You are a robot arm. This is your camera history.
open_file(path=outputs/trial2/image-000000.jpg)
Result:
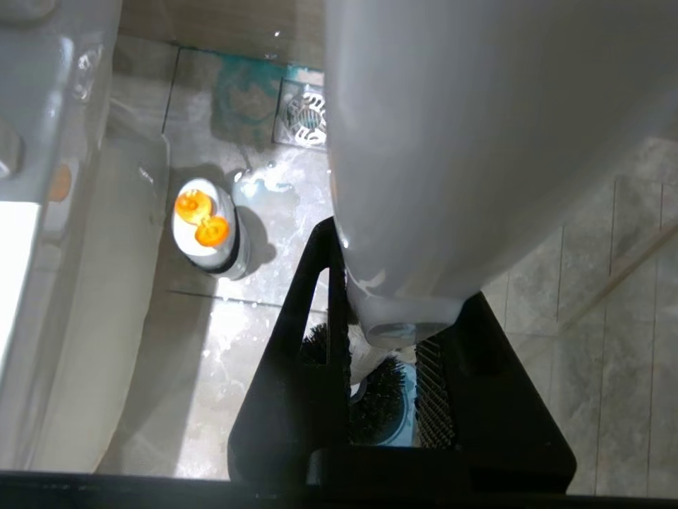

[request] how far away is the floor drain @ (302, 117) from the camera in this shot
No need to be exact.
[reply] 69cm.
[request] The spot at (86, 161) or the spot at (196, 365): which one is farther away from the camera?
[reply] The spot at (196, 365).
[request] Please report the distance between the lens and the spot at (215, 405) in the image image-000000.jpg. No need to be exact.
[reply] 62cm.
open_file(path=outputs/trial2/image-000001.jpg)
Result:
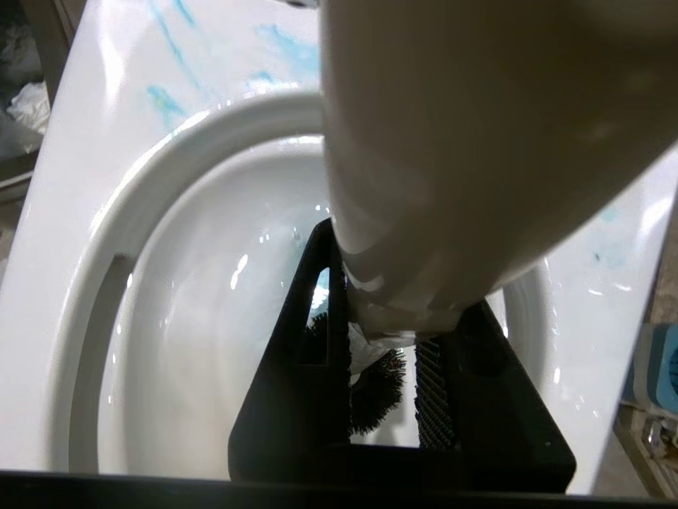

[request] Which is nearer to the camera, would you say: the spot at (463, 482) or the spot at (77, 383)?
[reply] The spot at (463, 482).
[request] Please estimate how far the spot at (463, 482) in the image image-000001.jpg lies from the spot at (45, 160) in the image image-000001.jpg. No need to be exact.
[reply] 31cm.
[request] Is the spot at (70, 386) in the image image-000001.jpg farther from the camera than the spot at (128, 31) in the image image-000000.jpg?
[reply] No.
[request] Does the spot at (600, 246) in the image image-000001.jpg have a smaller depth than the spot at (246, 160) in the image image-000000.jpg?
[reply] Yes.
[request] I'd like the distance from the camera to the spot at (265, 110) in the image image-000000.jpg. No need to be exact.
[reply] 69cm.
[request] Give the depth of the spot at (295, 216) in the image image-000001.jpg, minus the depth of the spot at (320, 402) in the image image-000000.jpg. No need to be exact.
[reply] 36cm.
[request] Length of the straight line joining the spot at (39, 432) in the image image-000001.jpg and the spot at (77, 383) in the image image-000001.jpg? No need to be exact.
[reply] 4cm.
